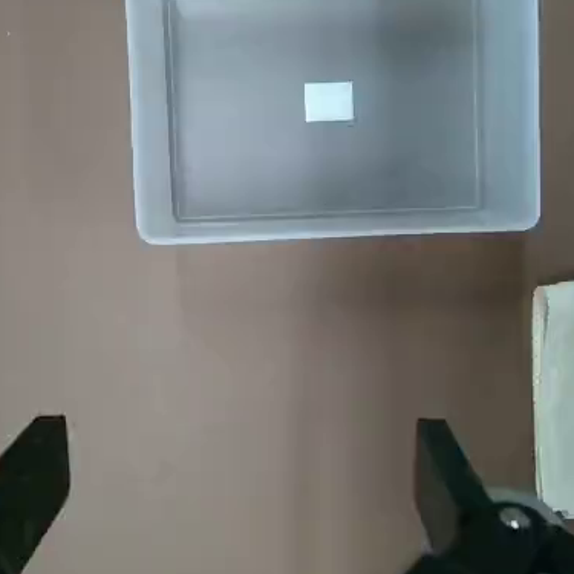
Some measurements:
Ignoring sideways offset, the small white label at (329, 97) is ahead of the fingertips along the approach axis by 43 centimeters.
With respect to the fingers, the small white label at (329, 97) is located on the right.
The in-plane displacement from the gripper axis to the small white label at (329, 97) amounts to 5 centimeters to the right and 13 centimeters up.
